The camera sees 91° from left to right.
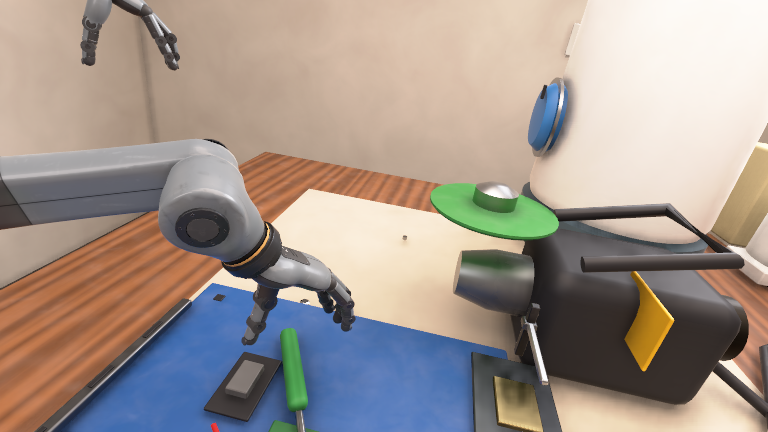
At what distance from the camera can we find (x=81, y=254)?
774 mm

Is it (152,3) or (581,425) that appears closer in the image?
(581,425)

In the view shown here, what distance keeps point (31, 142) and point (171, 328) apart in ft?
5.927

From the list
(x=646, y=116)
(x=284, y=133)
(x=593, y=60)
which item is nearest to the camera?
(x=646, y=116)

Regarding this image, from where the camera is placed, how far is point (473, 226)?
548 millimetres

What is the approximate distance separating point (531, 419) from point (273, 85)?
7.045 feet

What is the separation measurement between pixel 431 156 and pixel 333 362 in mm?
1748

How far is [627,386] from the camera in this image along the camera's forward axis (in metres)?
0.594

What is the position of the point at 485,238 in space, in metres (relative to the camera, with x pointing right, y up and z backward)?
(0.289, -0.064, -1.077)

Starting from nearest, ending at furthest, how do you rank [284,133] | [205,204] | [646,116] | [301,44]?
[205,204] → [646,116] → [301,44] → [284,133]

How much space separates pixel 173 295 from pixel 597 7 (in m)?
1.091

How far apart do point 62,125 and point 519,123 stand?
7.629 ft

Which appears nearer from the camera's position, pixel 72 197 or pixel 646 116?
pixel 72 197

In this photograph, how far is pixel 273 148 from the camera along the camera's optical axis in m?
2.352

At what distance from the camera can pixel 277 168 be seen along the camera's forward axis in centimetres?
138.3

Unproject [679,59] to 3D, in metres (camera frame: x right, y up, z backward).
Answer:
(0.583, 0.309, -0.746)

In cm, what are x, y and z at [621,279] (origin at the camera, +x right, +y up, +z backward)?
(35.4, -9.5, -56.4)

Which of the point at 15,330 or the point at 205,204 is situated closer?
the point at 205,204

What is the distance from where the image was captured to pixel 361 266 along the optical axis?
0.863m

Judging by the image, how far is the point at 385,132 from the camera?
85.98 inches

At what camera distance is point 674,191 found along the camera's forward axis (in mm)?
827

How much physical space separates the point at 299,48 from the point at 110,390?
197.2 centimetres

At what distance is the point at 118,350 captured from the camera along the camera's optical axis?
57.3 cm
